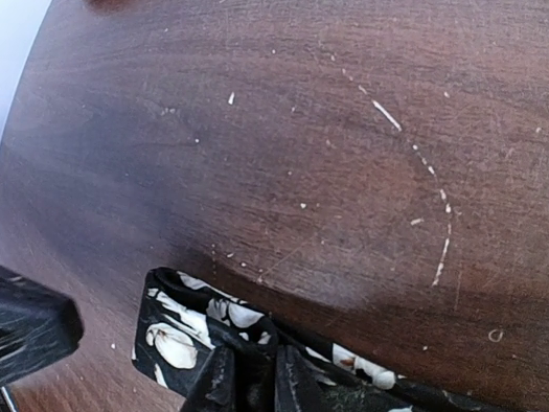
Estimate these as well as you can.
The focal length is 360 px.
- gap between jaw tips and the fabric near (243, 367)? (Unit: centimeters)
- 1.0 centimeters
